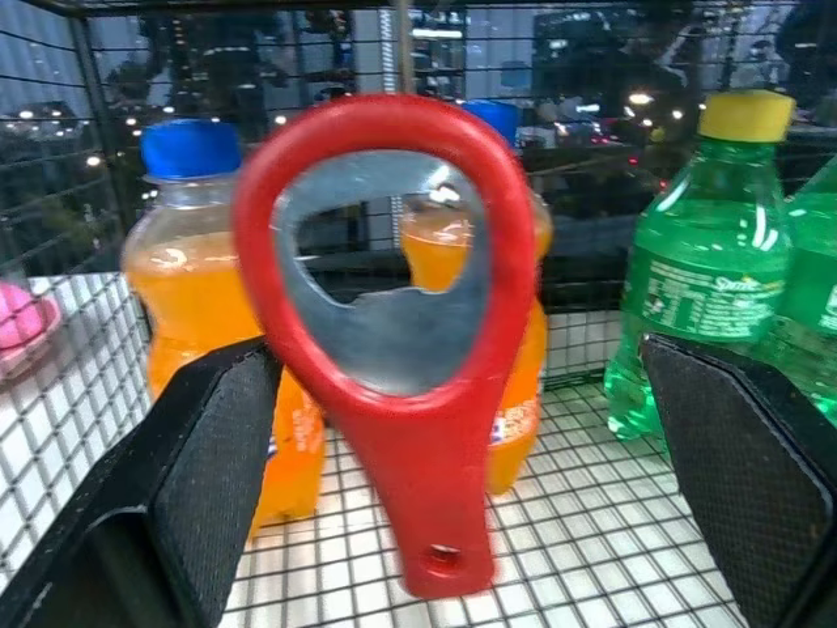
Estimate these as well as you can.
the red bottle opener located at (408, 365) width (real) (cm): 4
